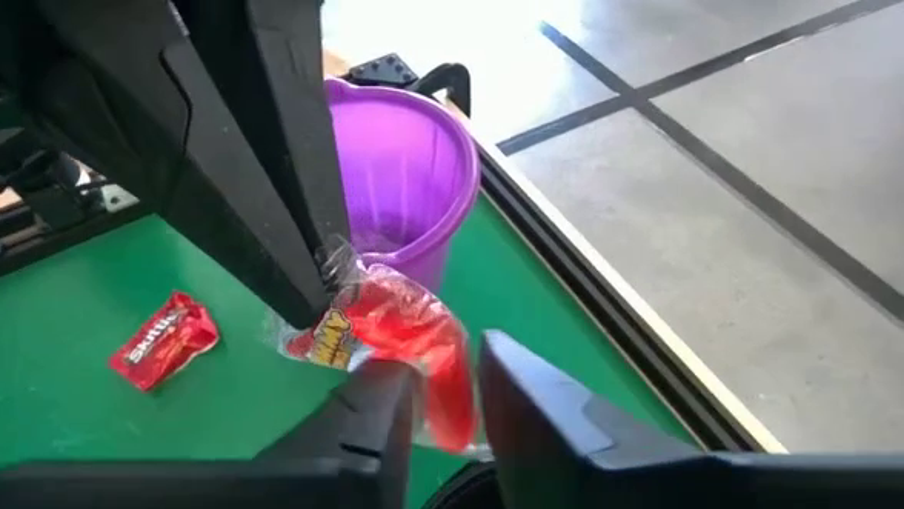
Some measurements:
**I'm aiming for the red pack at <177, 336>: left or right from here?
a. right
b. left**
b

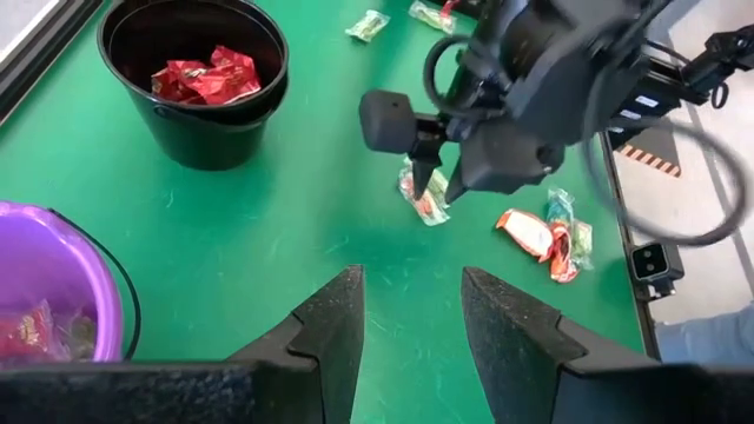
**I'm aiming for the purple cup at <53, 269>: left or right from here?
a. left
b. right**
a

